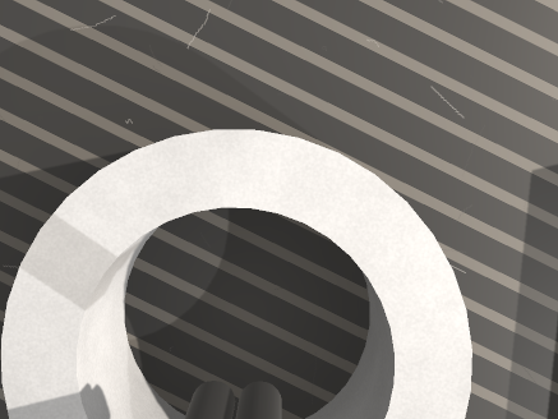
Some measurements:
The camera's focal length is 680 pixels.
> Say whether the surface at column 415, row 394 is located less than 4 inches from the camera that shot this. Yes or no?
no
> How far from the camera would you say the surface at column 374, row 387 is? Reply in plain English.
The depth is 7.2 inches.
> Camera distance of the surface at column 180, row 73? Reply in plain English.
Close to 8.0 inches.
> Give me the depth of the surface at column 400, row 53. Reply in plain English.
About 7.9 inches from the camera.
> distance from the surface at column 401, row 208 to the surface at column 300, row 205? Reply in plain English.
Approximately 0.9 inches.
> For this image, determine the depth of the surface at column 300, row 205. Reply in plain English.
6.2 inches.
